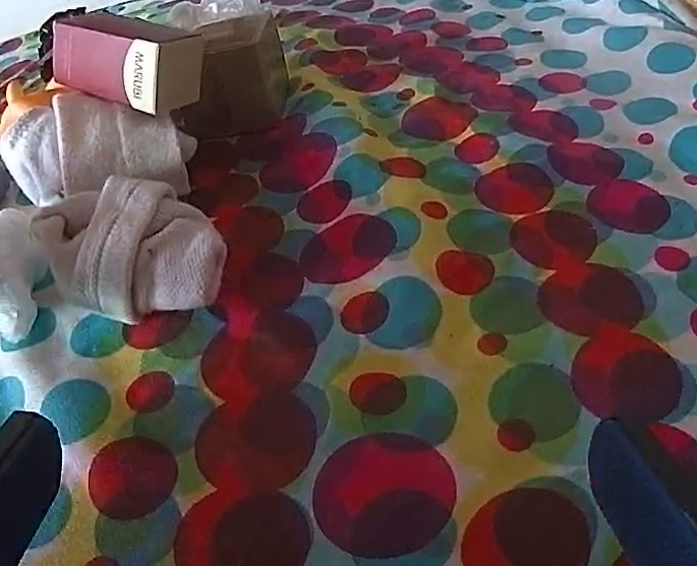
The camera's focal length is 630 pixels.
Using depth, how far is the spot at (589, 14) from the spot at (207, 159) (cm)? Roughly 22.8cm in a straight line.
Distance from the spot at (306, 364) to the spot at (25, 398) (cm)? approx 9.3cm
How much distance separates the camera from the spot at (499, 13) (cm)? I'd say 34.6cm.
does the camera sit more than 20cm from the spot at (207, 159)
Reply YES or NO. YES
